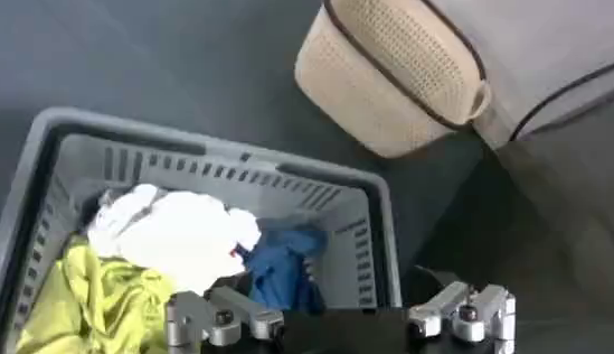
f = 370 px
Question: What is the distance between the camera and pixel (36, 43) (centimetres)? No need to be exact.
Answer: Pixel (36, 43) has a depth from the camera of 64 cm.

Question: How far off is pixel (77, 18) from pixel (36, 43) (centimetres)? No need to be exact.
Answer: Pixel (36, 43) and pixel (77, 18) are 9 cm apart.

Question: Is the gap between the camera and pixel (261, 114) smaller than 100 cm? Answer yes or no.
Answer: Yes

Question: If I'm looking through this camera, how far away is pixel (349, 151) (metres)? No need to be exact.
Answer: The z-distance from the camera to pixel (349, 151) is 0.84 m.

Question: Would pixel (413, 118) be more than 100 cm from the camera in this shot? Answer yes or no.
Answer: No

